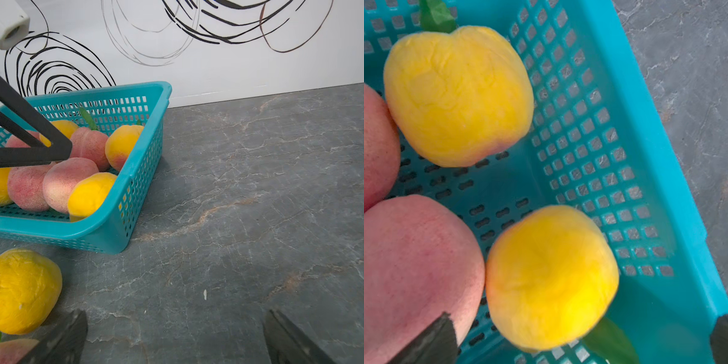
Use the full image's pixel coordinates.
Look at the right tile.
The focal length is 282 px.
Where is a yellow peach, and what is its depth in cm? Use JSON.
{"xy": [552, 278], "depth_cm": 13.4}
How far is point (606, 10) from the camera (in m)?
0.140
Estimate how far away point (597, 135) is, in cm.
16.0
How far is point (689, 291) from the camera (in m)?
0.144
